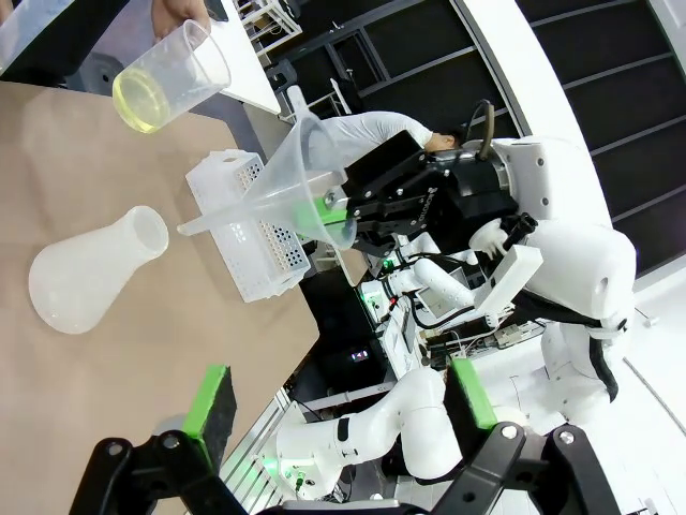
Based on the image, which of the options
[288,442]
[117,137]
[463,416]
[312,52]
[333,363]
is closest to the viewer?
[463,416]

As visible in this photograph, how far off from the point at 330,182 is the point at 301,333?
0.636 metres

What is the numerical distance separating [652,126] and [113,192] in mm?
5865

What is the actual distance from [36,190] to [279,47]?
198.64 inches

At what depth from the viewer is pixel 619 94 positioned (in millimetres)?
3793

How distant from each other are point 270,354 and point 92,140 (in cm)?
48.9

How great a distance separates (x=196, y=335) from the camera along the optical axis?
54.6cm

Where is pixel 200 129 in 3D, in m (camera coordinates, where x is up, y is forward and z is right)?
(0.296, 0.775, -0.308)

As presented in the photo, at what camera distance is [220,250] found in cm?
68.5

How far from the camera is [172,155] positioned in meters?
0.645

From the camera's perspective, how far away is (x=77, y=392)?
0.325 meters

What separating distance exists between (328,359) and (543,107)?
3874mm

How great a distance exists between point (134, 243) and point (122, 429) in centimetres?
22.8

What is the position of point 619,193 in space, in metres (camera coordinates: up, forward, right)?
(0.949, 4.186, 3.681)

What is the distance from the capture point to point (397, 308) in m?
2.177

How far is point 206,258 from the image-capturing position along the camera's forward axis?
0.643m

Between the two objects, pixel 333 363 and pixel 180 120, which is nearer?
pixel 180 120

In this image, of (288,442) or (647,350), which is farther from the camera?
(647,350)

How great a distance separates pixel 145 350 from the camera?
44.3cm

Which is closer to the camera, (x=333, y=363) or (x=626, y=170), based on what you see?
(x=333, y=363)

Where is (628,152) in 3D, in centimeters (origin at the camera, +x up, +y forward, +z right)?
(148.5, 399.9, 379.4)

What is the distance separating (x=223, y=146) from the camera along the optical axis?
848 millimetres

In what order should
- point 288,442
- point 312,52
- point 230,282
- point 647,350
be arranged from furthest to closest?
1. point 312,52
2. point 647,350
3. point 288,442
4. point 230,282
